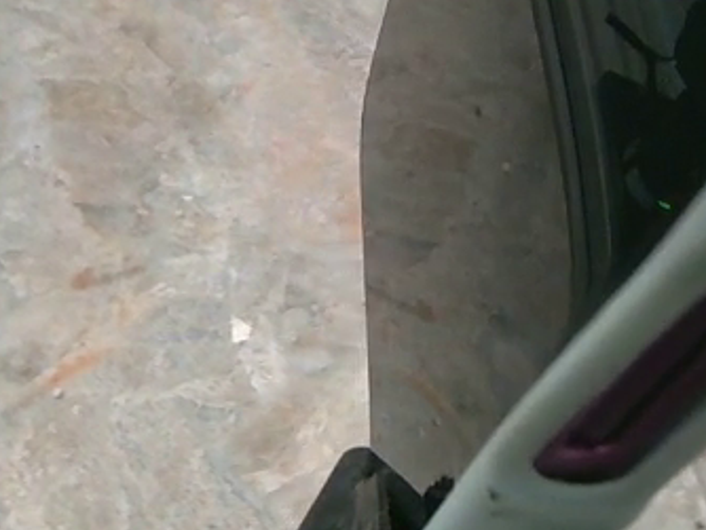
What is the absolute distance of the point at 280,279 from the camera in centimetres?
37.1

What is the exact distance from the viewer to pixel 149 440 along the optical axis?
32.5 centimetres

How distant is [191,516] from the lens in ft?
1.015

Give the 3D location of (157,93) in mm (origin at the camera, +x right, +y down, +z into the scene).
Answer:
(-102, -90, 436)

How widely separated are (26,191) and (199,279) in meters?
0.097

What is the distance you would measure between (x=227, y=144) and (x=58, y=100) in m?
0.092

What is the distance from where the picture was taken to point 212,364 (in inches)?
13.61

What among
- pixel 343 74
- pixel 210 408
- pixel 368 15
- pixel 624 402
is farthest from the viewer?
pixel 368 15

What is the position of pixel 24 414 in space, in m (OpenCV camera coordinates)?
(-0.124, 0.056, 0.329)

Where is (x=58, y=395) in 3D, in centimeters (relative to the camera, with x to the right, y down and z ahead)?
(-11.3, 5.0, 33.5)

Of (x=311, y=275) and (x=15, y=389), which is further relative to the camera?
(x=311, y=275)

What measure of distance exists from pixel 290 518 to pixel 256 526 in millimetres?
12

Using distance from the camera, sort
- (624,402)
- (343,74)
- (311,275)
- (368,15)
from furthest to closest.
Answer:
(368,15), (343,74), (311,275), (624,402)

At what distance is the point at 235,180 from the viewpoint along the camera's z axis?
40.4 centimetres

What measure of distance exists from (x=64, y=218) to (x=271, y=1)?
0.189 meters

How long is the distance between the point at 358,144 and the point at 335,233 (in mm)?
59

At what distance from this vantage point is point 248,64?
453 millimetres

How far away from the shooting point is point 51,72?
1.450ft

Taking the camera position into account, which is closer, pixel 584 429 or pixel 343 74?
pixel 584 429

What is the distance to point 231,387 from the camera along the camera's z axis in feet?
1.114

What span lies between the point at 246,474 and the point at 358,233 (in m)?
0.124

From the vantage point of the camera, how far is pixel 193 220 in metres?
0.388

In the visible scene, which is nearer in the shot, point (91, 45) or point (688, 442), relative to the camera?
point (688, 442)
